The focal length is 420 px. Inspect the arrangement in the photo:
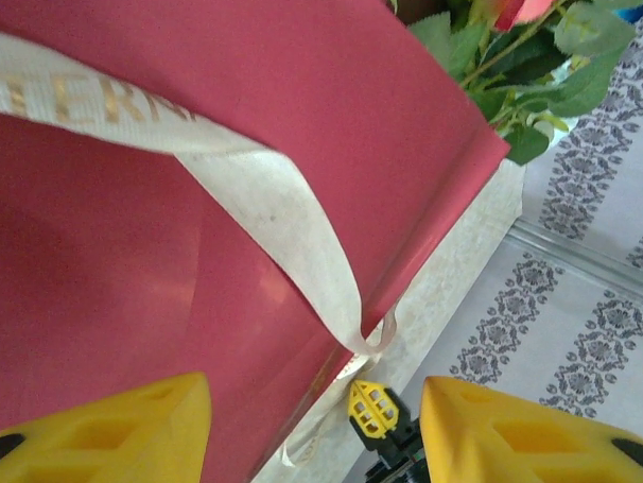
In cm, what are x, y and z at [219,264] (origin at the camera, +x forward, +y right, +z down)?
(13.4, -3.3, 0.8)

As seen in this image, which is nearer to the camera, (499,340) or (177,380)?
(177,380)

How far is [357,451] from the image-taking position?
62.0 centimetres

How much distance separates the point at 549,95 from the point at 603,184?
1.156 ft

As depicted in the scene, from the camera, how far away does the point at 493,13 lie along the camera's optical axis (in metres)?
0.213

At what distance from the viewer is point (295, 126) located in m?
0.129

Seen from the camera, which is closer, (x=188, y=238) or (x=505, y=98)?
(x=188, y=238)

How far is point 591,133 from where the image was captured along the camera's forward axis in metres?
0.475

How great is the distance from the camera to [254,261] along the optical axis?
0.141m

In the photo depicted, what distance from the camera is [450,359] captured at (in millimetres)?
713

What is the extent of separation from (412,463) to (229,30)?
1.281 feet

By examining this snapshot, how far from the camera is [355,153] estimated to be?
15.2cm

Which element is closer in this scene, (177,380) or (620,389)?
(177,380)

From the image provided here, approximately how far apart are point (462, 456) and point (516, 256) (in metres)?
0.748

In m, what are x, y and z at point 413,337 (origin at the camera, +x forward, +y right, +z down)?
(0.556, 0.122, 0.127)

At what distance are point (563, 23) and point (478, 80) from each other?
0.056m

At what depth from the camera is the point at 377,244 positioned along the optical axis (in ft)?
0.617

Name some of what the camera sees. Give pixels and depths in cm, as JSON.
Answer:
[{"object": "ribbon", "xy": [288, 218], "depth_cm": 13.4}, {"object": "red paper", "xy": [139, 271], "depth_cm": 11.7}]
